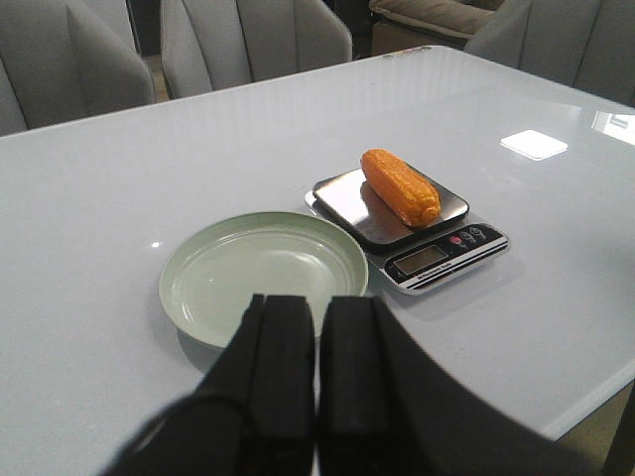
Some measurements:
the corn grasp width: 4.7 centimetres
